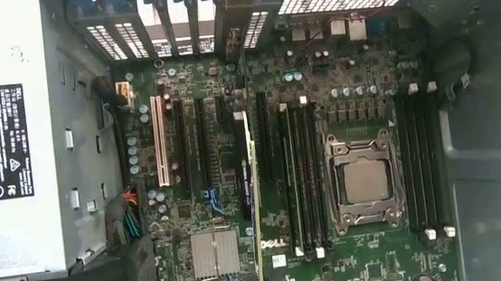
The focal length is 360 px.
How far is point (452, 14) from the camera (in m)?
0.303
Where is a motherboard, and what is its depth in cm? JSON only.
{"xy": [375, 280], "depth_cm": 36.3}
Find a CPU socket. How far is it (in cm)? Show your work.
Pixel: (362, 181)
Endpoints: (360, 142), (369, 223)
Size in pixels = √((369 − 360)² + (223 − 142)²) = 81 px
Real size ≈ 8.2 cm
Distance from the camera = focal length × real size / size in pixels = 360 × 8.2 / 81 = 36.4 cm
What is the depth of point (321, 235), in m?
0.357
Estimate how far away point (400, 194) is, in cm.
36.5
